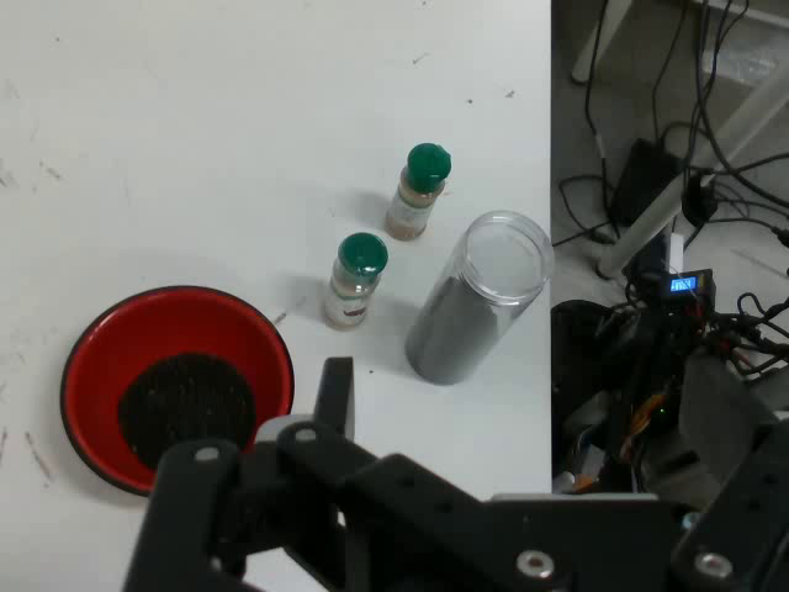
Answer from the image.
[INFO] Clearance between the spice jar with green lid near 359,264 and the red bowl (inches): 2.1 in
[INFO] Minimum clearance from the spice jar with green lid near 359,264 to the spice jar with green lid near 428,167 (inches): 2.7 in
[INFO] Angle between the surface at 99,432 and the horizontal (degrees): 62°
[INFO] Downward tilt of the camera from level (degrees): 63°
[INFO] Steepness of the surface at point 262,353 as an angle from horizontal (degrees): 70°
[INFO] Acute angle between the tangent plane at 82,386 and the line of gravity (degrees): 27°
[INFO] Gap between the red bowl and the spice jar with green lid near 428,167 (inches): 6.2 in
